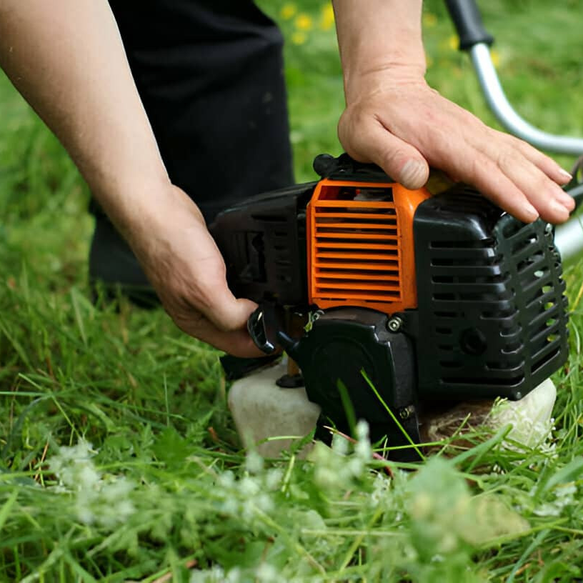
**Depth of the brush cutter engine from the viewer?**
approx. 93.8 cm

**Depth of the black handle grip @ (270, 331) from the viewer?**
approx. 100.2 cm

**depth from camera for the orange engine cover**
approx. 93.4 cm

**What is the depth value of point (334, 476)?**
approx. 79.6 cm

